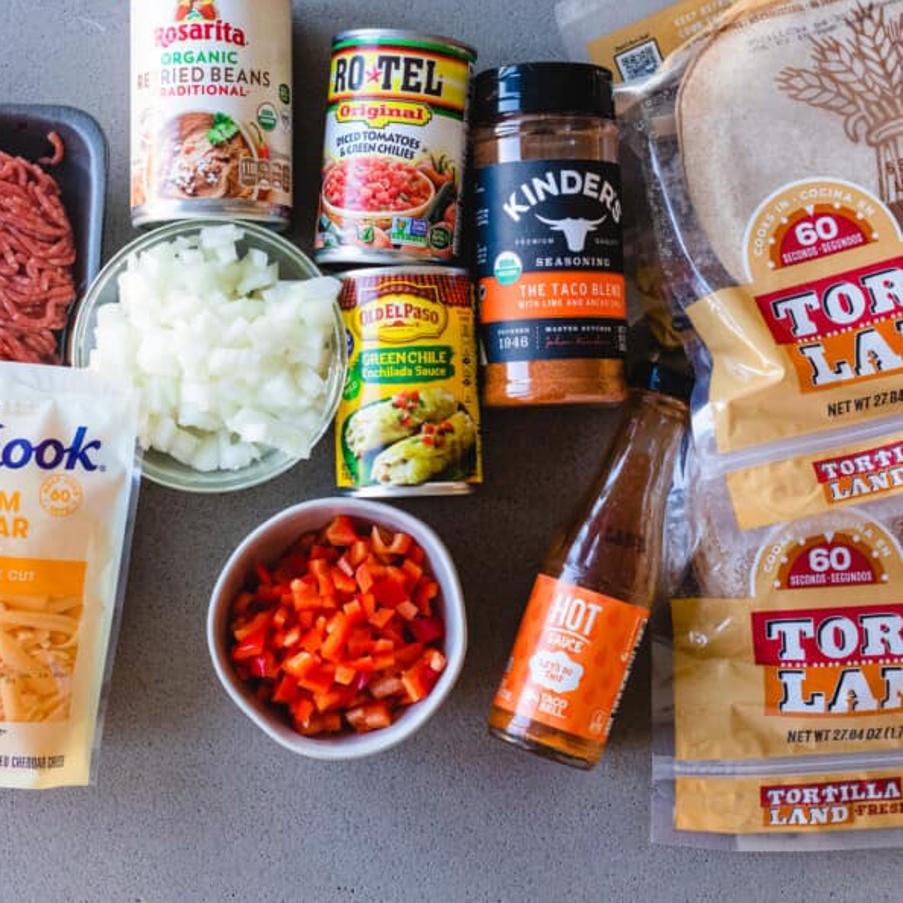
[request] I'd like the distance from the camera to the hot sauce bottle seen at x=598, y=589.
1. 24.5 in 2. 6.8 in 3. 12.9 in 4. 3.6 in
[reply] 1
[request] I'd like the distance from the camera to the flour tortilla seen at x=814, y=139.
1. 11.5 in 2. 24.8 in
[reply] 2
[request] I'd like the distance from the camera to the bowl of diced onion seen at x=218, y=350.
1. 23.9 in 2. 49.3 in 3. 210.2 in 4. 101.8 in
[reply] 1
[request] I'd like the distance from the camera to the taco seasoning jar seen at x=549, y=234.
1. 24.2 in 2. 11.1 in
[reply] 1
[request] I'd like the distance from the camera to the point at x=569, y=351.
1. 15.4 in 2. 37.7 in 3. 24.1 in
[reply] 3
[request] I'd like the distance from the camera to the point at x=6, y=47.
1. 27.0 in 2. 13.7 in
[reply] 1
